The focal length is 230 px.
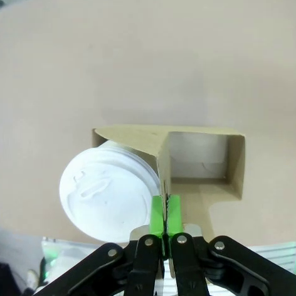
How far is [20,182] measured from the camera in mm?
493

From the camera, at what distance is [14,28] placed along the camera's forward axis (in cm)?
45.9

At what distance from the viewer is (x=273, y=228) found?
1.434ft

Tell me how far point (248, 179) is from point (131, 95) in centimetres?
29.5

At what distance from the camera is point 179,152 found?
44.6 cm

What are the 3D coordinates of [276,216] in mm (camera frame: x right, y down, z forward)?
(284, 153, 434)

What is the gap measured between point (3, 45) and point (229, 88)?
0.564 metres

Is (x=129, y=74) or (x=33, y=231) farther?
(x=33, y=231)

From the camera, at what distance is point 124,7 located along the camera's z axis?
430 mm

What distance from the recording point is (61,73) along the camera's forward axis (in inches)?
18.01

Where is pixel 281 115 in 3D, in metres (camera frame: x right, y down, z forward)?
(0.278, -0.069, 0.415)

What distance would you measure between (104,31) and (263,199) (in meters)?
0.495

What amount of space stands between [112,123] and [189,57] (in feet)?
0.668

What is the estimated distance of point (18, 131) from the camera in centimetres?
48.1

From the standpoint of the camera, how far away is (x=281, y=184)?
0.427 metres

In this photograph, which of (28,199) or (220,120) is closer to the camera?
(220,120)

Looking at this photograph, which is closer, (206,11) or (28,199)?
(206,11)
